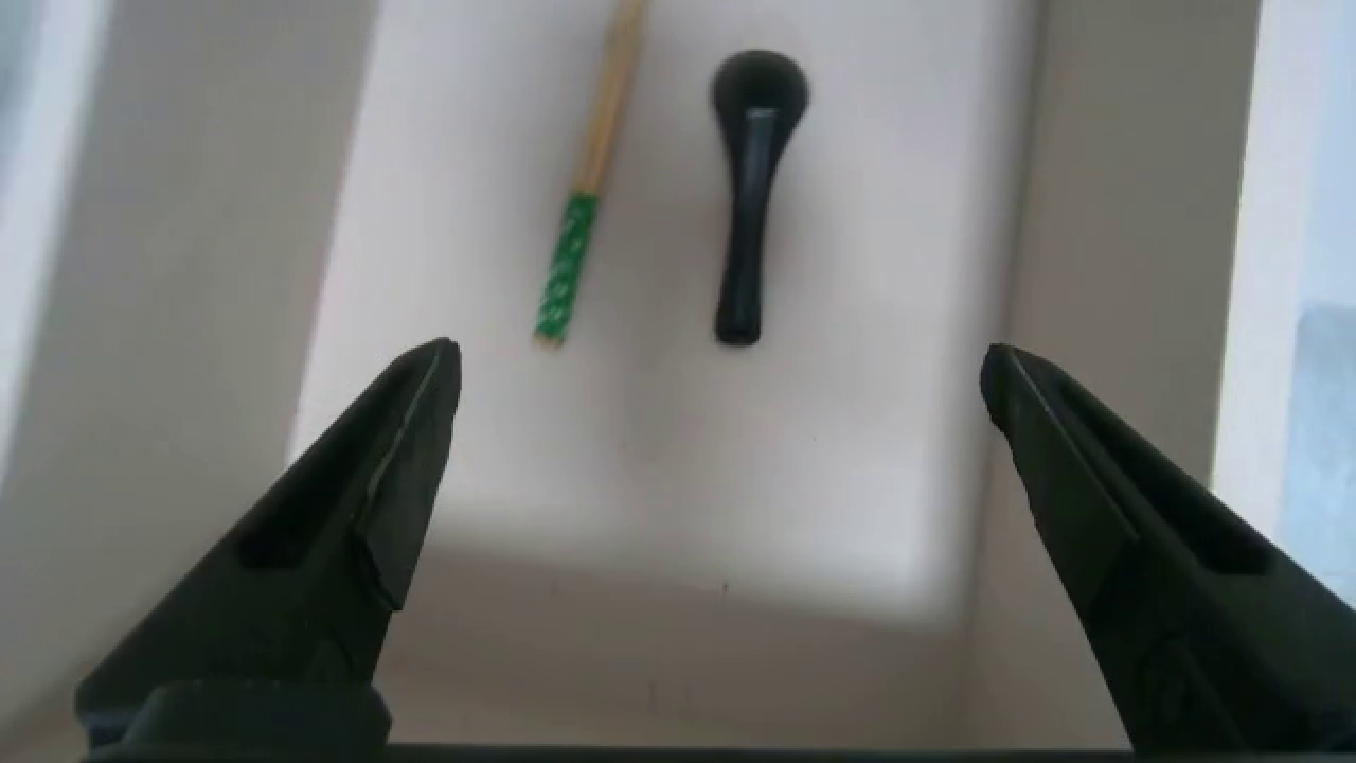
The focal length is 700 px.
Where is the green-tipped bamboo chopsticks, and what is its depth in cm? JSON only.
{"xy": [583, 191], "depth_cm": 33.6}
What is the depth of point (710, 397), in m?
0.334
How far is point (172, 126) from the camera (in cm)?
22.9
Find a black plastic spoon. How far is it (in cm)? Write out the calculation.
Pixel: (740, 213)
Endpoints: (760, 51), (760, 335)
Size in the image = 335 - 51 = 284 px
True size ≈ 14.1 cm
Depth = focal length × true size / size in the image = 700 × 14.1 / 284 = 34.8 cm
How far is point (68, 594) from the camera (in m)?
0.217
